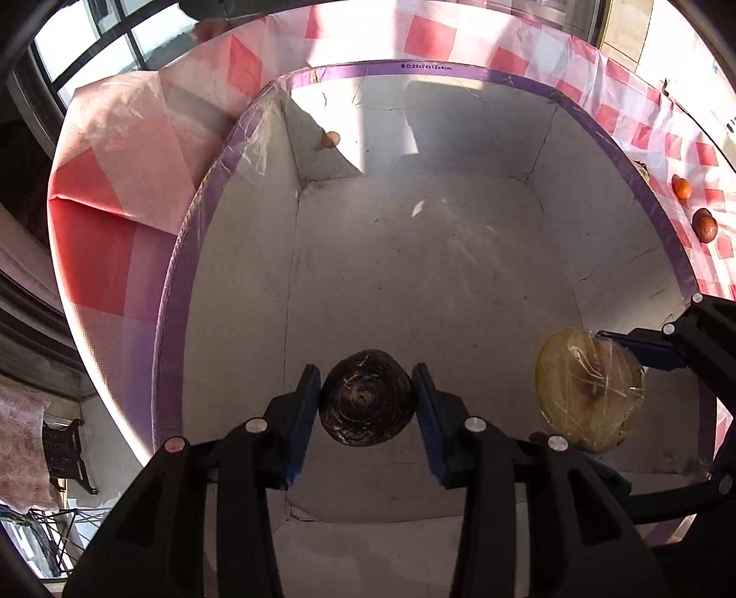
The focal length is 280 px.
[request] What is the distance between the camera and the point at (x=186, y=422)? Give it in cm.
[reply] approximately 9.4 centimetres
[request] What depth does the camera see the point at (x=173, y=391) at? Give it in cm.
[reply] approximately 8.9 centimetres
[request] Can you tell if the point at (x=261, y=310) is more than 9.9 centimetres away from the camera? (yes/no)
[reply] yes
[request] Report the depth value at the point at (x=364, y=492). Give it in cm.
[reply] approximately 15.4 centimetres
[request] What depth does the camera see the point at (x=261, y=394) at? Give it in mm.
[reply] approximately 164 millimetres
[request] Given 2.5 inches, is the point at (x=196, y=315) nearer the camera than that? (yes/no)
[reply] no
